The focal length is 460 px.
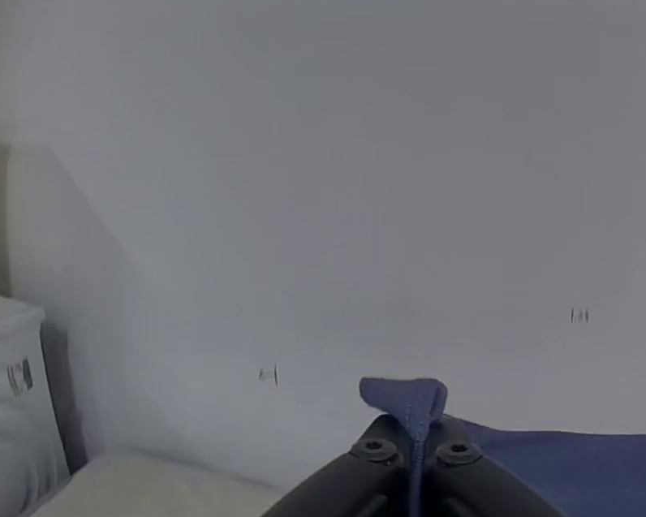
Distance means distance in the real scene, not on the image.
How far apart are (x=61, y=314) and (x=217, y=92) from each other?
0.765m

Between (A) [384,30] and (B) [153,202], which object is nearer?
(A) [384,30]

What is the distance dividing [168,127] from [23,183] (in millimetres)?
558

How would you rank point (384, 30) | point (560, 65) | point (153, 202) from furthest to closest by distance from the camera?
point (153, 202), point (384, 30), point (560, 65)

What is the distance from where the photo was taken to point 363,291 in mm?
925

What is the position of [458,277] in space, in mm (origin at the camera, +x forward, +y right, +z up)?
(866, 259, -40)

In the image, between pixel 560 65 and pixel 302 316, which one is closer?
pixel 560 65

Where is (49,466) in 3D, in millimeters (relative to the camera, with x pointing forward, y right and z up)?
(1060, -759, -559)

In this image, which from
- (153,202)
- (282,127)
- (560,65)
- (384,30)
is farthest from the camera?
(153,202)

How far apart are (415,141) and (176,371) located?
2.538 feet

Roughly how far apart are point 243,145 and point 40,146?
25.83 inches

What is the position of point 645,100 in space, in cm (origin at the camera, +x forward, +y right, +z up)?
(69.9, 61.1, 30.3)

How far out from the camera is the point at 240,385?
1.046 m

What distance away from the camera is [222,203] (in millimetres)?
984

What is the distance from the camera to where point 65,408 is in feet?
4.134

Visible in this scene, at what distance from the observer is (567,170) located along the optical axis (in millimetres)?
771

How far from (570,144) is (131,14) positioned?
1048mm

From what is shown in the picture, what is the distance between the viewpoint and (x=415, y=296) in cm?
89.6

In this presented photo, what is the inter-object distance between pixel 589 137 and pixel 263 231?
68.2 centimetres

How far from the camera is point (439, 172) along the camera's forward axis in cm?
84.3

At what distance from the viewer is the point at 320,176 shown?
911 mm

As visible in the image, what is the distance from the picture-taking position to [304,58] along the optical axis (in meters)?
0.879

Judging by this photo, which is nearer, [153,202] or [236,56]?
[236,56]
